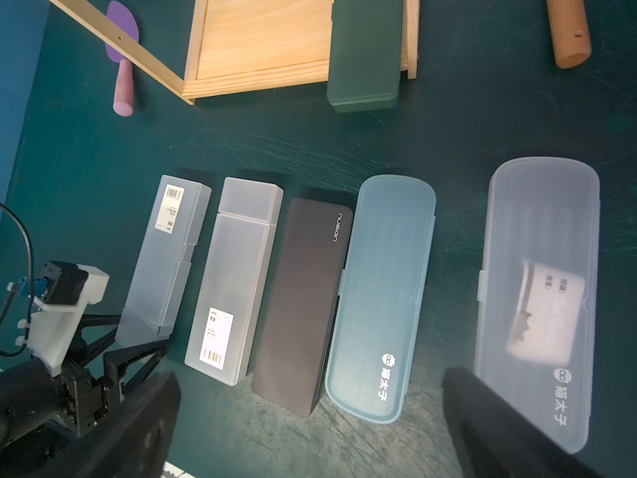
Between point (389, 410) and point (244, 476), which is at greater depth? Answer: Of point (389, 410) and point (244, 476), the camera is farther from point (244, 476).
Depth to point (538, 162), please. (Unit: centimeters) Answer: From the lens, point (538, 162) is about 25.6 centimeters away.
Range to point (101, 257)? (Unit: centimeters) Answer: The z-distance from the camera to point (101, 257) is 41.7 centimeters.
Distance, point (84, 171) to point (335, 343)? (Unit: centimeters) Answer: Point (84, 171) and point (335, 343) sit about 48.4 centimeters from each other.
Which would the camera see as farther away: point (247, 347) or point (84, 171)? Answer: Comparing point (84, 171) and point (247, 347), the more distant object is point (84, 171).
